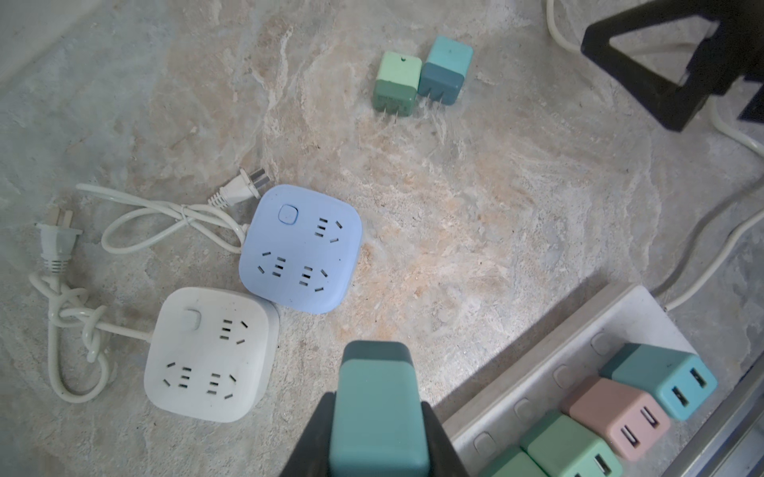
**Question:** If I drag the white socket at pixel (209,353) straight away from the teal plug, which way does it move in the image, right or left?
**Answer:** Left

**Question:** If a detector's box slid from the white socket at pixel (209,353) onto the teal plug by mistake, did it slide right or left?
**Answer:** Right

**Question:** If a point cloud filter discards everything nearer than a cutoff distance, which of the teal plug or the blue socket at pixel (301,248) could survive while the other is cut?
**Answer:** The blue socket

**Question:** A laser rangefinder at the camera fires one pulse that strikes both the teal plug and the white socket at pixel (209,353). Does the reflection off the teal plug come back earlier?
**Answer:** Yes

